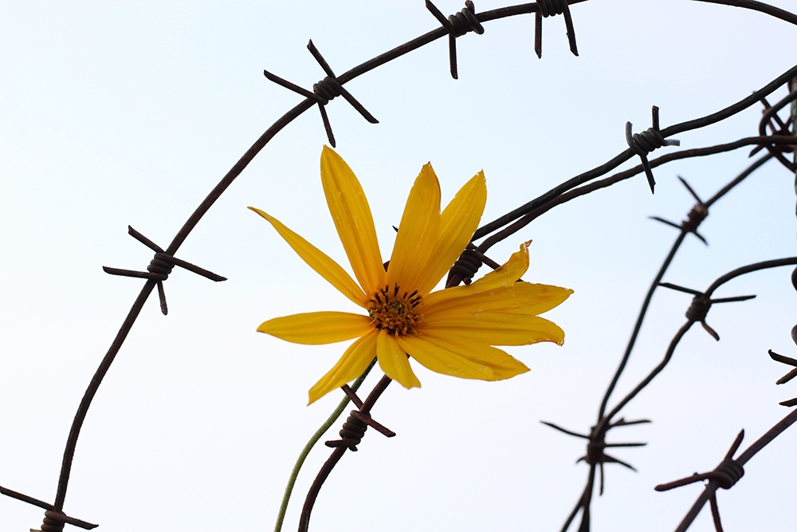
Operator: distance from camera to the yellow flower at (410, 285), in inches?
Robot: 11.1 in
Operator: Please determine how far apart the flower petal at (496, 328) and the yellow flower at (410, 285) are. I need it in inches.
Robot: 1.0 in
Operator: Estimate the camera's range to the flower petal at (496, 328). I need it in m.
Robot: 0.274 m
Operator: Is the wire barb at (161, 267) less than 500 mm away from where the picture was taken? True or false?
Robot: True
